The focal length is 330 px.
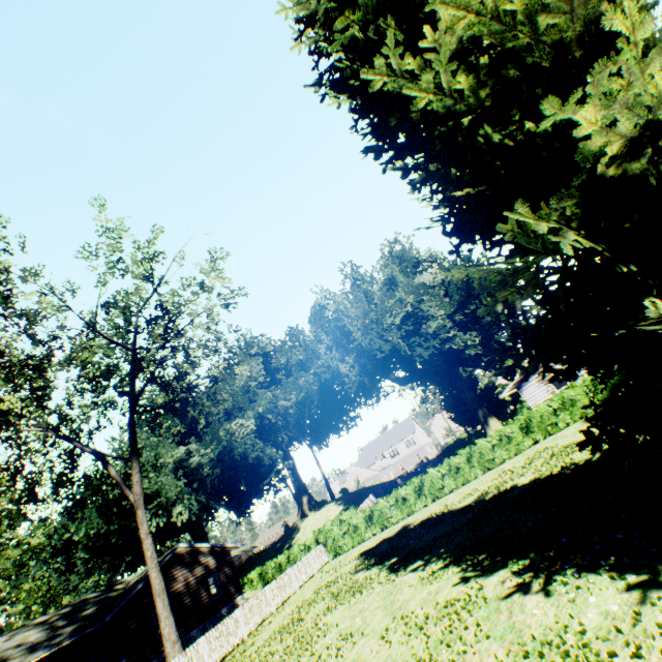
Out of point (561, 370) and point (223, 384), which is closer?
point (561, 370)

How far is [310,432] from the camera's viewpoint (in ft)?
165

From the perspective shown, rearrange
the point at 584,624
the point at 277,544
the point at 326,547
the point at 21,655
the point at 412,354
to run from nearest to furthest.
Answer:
the point at 584,624
the point at 21,655
the point at 326,547
the point at 412,354
the point at 277,544

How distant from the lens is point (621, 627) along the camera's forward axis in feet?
14.9

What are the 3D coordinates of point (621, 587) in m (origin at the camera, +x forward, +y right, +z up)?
(5.25, 4.61, -4.06)

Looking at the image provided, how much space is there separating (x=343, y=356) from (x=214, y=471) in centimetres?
2018

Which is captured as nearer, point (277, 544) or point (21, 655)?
point (21, 655)

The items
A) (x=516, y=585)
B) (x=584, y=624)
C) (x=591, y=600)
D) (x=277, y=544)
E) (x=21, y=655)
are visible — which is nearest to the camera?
(x=584, y=624)

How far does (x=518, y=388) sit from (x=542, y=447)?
23.5 feet

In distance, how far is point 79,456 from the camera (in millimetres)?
19922

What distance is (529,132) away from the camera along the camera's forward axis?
650cm

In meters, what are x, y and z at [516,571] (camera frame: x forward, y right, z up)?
(7.45, 4.18, -5.42)

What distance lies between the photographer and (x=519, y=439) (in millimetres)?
21562

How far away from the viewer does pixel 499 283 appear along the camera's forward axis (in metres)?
6.49

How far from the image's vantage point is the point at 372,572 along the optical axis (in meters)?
15.0

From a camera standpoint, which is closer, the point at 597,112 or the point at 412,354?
the point at 597,112

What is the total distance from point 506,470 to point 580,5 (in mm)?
19888

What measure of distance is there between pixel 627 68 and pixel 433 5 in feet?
17.6

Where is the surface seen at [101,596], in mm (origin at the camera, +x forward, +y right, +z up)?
(23828, -16494, -19100)

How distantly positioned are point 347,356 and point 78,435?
23.6m

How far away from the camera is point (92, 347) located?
17391 mm

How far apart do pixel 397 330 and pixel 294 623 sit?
71.0 ft

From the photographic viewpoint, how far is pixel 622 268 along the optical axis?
16.0ft
